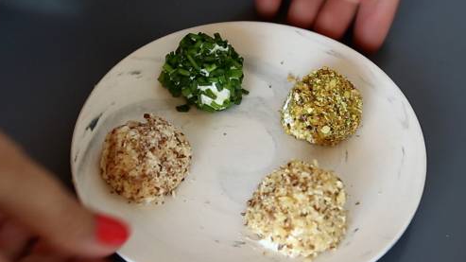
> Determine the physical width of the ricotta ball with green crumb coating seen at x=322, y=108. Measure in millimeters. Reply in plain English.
Somewhere near 42 millimetres.
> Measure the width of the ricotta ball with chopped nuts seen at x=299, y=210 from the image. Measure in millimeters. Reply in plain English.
Something like 45 millimetres.
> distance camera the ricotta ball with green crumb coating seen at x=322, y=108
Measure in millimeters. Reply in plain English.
Approximately 465 millimetres.
